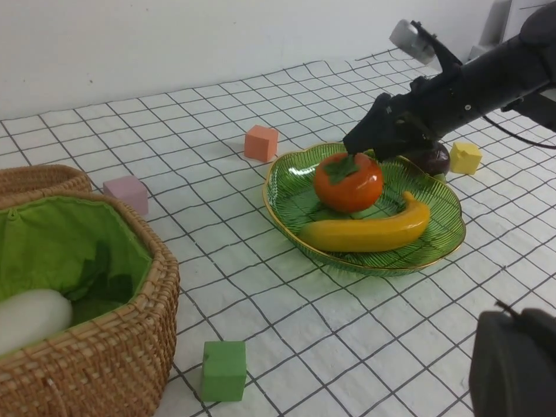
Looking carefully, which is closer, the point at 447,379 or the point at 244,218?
the point at 447,379

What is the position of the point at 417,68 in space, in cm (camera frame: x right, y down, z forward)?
(29.2, -29.3, 110.4)

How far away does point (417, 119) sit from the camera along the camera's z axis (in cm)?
56.0

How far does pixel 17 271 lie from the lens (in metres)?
0.45

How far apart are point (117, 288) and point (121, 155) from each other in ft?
0.98

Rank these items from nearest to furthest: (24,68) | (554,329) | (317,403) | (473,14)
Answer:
(554,329) → (317,403) → (24,68) → (473,14)

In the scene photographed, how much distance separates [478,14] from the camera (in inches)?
50.19

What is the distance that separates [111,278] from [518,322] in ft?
1.31

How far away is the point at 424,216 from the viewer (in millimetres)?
636

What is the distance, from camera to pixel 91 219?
1.456 feet

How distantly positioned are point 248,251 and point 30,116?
0.39 m

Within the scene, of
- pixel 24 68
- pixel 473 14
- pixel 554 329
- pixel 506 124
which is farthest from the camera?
pixel 473 14

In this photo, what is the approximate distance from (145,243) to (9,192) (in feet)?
0.88

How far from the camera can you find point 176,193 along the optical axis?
65.9 cm

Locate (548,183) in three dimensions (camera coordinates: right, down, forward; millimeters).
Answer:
(414, -38, 797)

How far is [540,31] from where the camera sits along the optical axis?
475 mm

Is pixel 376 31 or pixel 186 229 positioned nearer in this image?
pixel 186 229

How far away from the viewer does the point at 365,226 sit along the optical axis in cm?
59.9

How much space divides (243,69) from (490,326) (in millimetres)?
882

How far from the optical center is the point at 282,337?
501 millimetres

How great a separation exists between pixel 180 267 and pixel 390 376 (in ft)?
0.78

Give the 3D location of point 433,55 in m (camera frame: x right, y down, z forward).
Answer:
(0.164, -0.162, 0.555)

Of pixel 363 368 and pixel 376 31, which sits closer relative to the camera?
pixel 363 368
